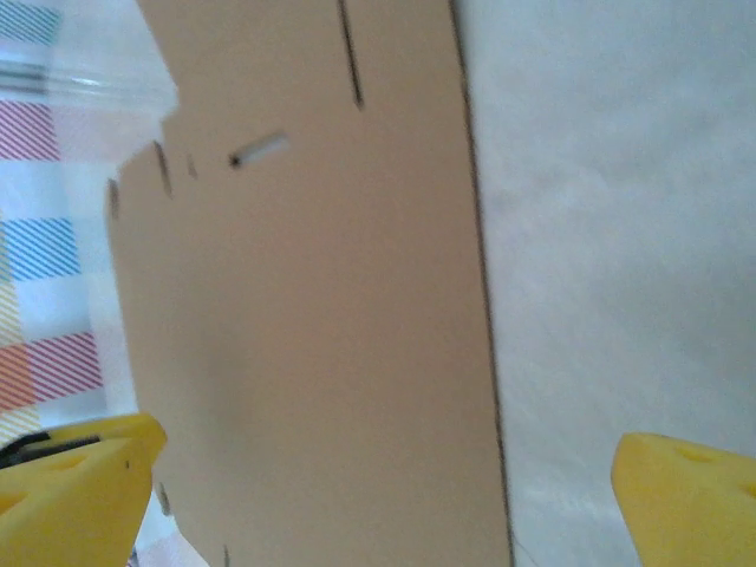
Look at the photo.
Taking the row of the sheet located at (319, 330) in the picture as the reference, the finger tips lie below it.
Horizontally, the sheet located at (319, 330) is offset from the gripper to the left.
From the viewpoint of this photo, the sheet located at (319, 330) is 22.6 cm away.
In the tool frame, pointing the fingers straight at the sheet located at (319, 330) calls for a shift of 2.8 cm left and 4.7 cm down.
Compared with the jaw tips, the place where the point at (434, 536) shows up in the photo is lower.
